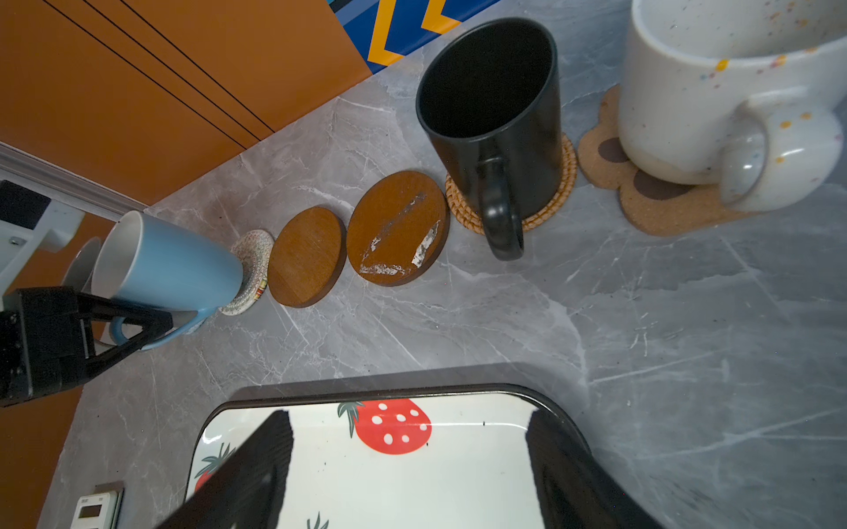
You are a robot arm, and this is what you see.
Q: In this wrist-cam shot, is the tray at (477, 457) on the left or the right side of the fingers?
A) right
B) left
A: A) right
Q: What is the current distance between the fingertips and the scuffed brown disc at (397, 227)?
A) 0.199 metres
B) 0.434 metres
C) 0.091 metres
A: A) 0.199 metres
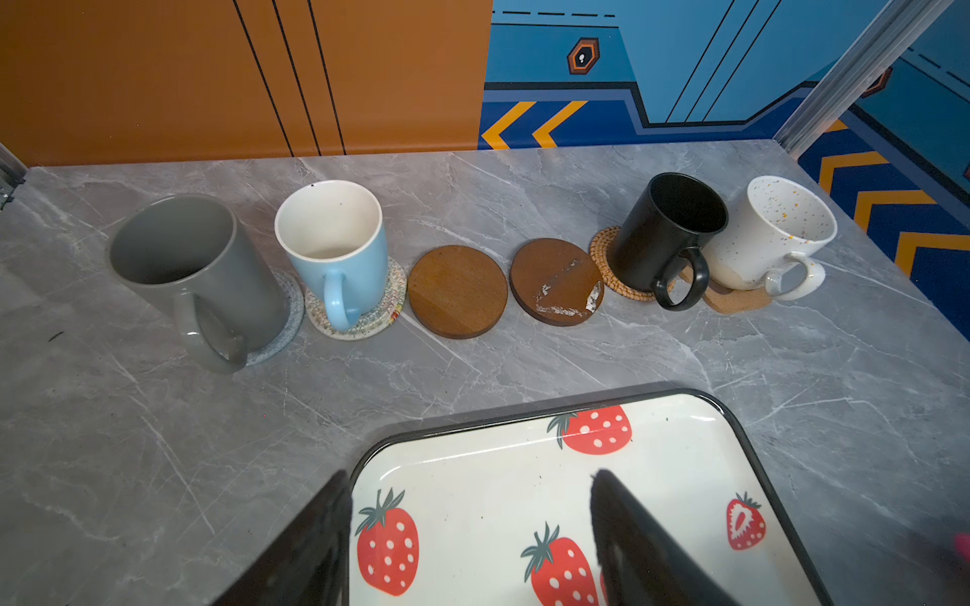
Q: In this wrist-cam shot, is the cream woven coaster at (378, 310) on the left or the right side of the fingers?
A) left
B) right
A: A) left
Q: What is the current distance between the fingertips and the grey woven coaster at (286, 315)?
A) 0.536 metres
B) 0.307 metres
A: B) 0.307 metres
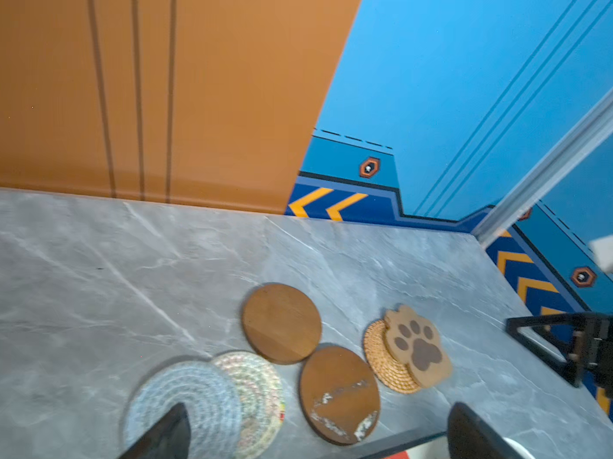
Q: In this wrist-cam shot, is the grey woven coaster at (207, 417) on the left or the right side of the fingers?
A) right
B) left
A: B) left
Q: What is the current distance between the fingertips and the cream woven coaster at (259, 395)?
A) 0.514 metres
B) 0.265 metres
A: B) 0.265 metres
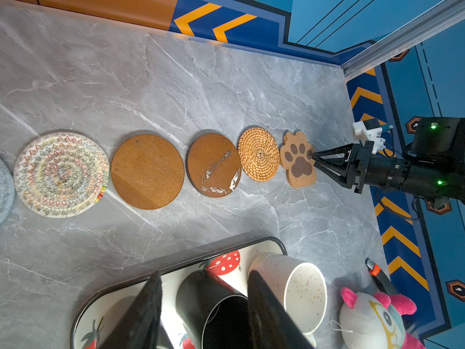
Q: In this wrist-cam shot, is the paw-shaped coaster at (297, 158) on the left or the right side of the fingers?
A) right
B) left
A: A) right
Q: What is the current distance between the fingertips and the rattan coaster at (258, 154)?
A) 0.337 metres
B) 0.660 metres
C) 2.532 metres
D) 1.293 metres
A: A) 0.337 metres
